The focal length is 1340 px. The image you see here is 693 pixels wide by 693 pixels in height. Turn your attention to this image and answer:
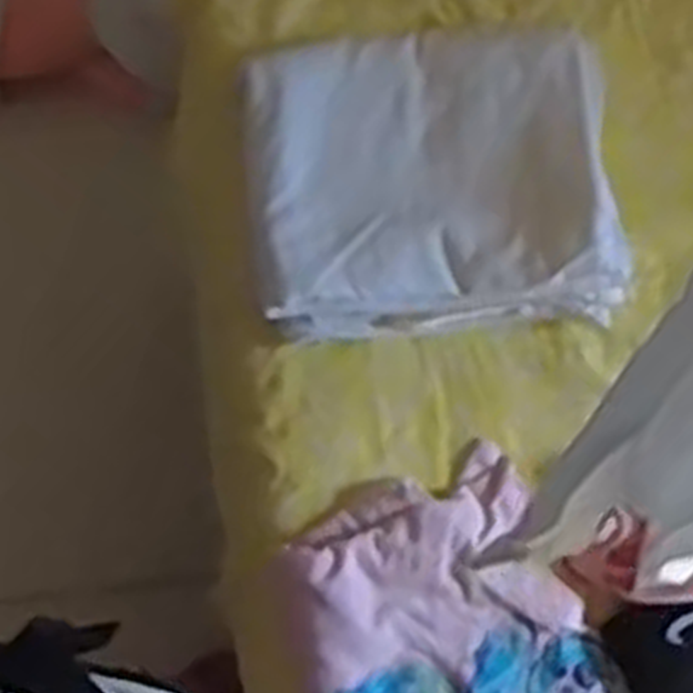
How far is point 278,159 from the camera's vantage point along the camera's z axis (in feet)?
3.20

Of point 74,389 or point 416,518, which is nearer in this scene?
point 416,518

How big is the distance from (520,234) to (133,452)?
0.67m

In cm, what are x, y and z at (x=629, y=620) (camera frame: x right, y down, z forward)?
(19.3, 18.7, 94.0)

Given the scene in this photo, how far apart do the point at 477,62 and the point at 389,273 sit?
196mm

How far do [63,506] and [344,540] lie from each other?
2.158 ft

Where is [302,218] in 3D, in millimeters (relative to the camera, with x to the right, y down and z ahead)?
(-32, -92, 959)

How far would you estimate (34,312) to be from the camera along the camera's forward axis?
1.53 meters

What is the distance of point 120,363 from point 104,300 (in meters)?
0.07

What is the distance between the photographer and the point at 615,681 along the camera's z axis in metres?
0.94

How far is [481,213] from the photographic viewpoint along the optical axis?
0.99m

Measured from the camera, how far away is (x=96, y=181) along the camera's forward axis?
60.22 inches

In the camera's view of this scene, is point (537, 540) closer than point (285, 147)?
Yes

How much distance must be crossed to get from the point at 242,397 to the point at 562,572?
0.840ft

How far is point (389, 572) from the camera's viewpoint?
918mm

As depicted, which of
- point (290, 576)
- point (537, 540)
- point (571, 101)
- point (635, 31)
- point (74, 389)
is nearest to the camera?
point (537, 540)

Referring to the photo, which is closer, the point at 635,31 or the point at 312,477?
the point at 312,477

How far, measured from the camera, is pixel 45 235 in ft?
5.04

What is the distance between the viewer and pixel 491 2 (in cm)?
109.2

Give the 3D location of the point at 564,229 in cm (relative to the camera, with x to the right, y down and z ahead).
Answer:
(15.8, -8.5, 97.3)

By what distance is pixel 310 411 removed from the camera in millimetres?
973

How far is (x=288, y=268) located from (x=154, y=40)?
0.65m

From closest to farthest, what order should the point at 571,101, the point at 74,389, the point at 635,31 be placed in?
the point at 571,101 → the point at 635,31 → the point at 74,389
